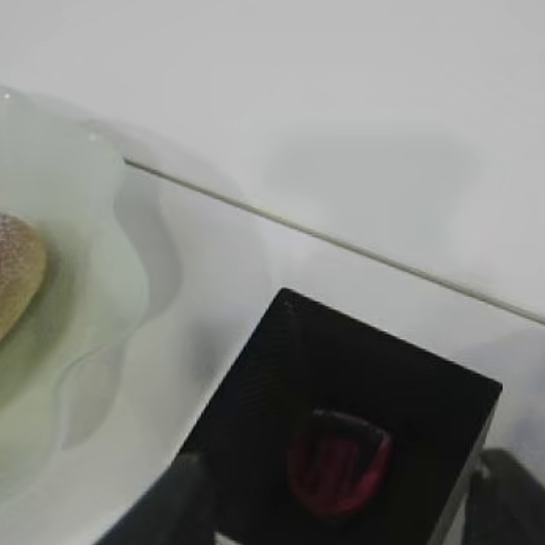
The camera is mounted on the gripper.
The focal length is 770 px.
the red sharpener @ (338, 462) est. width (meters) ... 0.04
